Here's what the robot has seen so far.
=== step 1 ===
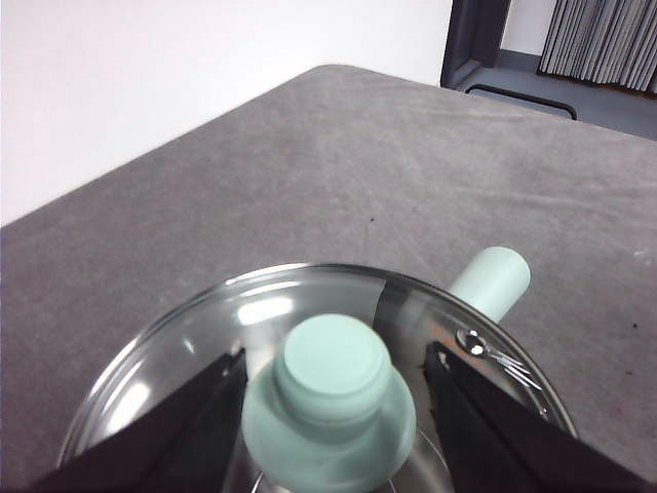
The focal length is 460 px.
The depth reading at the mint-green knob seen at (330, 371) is 11.8 cm.
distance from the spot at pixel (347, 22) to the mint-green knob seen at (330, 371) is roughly 84.7 cm
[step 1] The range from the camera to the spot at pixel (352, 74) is 78.2 cm.
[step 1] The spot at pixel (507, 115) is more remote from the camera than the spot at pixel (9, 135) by 24.7 cm.
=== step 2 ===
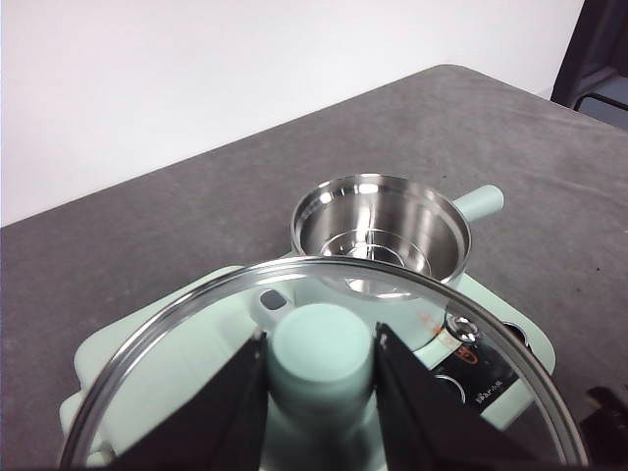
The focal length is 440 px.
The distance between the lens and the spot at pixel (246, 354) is 10.3 cm.
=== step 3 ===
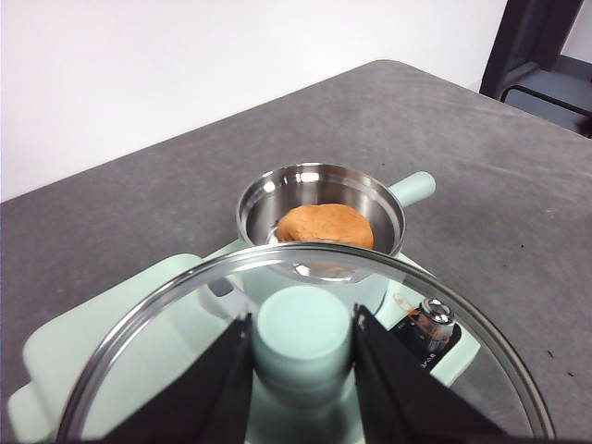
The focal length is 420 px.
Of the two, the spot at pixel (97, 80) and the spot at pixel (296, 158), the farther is the spot at pixel (296, 158).
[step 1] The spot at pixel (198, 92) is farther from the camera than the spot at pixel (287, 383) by 48.5 cm.
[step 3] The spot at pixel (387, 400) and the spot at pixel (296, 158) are 63.2 cm apart.
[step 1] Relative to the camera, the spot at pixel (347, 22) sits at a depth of 84.5 cm.
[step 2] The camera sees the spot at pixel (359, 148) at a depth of 74.7 cm.
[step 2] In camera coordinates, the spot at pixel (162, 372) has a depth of 34.3 cm.
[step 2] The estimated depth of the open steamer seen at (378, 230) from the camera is 45.4 cm.
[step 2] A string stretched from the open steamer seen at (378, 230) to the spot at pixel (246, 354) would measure 36.1 cm.
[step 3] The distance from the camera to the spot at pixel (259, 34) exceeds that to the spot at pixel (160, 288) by 57.4 cm.
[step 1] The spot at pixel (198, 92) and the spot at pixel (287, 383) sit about 56.3 cm from each other.
